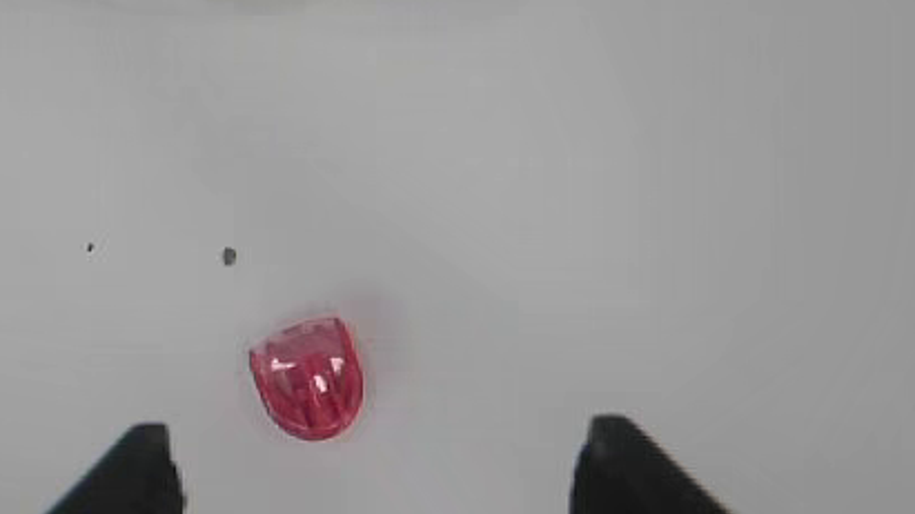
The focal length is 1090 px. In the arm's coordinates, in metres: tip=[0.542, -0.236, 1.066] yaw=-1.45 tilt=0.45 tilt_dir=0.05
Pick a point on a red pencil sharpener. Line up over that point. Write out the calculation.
Red pencil sharpener: pixel (312, 381)
Spot straight below the gripper: (330, 308)
Error right in the picture ≈ -0.006 m
Error up in the picture ≈ -0.024 m
Picture right, in the arm's axes = (cos(yaw), sin(yaw)) = (cos(-1.45), sin(-1.45)) = (0.121, -0.993)
Picture up, in the arm's axes = (-sin(yaw), cos(yaw)) = (0.993, 0.121)
Move = error right × picture right + error up × picture up = -0.006 × (0.121, -0.993) + (-0.024) × (0.993, 0.121) = (-0.025, 0.003) m
Target = tip + move = (0.542, -0.236) + (-0.025, 0.003) = (0.517, -0.233) m
Length of the move = √((-0.025)² + 0.003²) = 0.025 m
Already lined up (within 0.02 m)? 0.025 ≥ 0.02, so no
